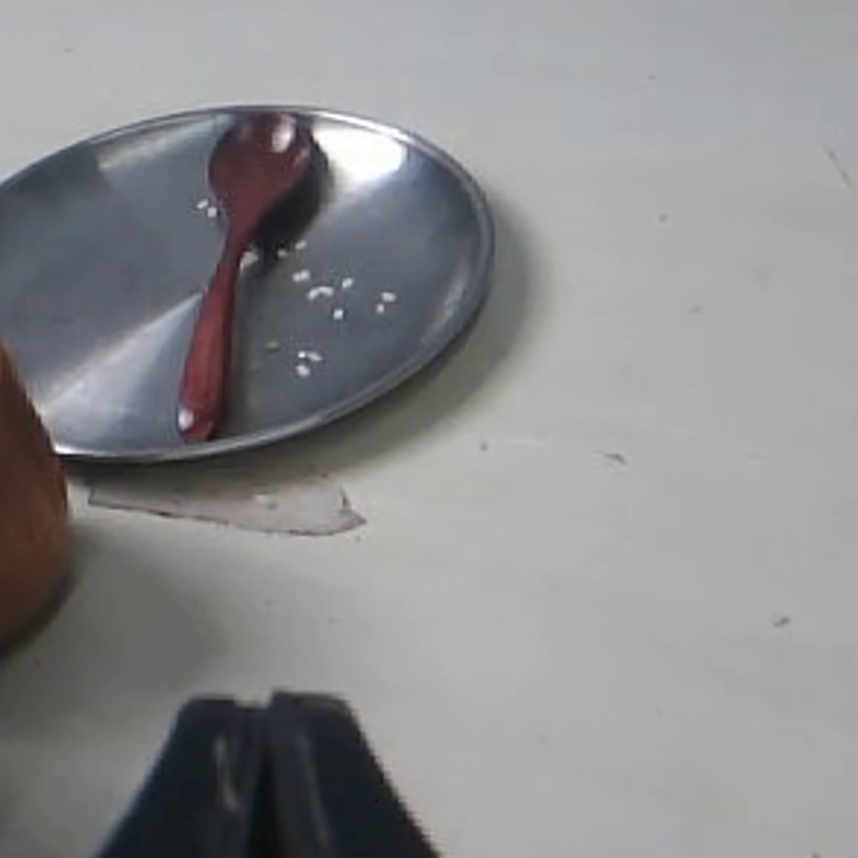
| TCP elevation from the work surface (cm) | 18 |
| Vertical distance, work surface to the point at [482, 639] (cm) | 0 |
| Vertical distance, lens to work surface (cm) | 29 |
